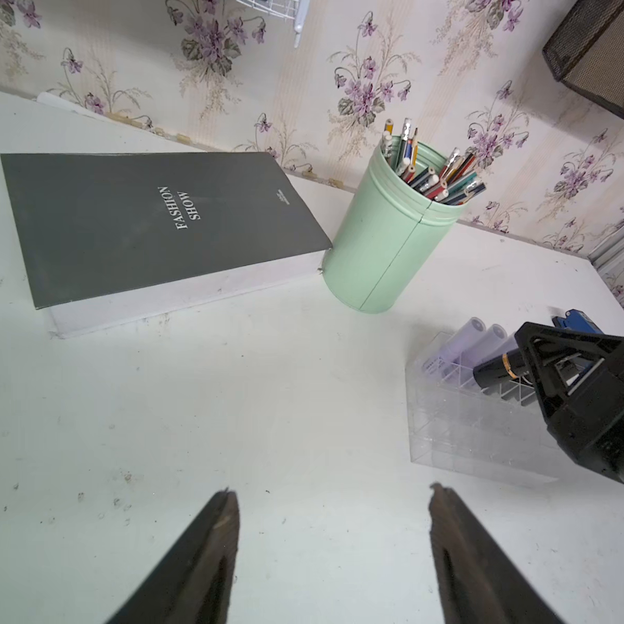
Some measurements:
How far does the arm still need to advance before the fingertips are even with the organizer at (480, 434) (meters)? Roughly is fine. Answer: 0.21
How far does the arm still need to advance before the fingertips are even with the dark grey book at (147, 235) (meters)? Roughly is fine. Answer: 0.25
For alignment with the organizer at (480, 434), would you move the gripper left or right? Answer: right
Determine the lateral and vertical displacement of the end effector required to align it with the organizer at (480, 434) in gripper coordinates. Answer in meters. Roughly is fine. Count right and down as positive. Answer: 0.15, 0.19
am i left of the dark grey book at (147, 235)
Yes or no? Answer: No.
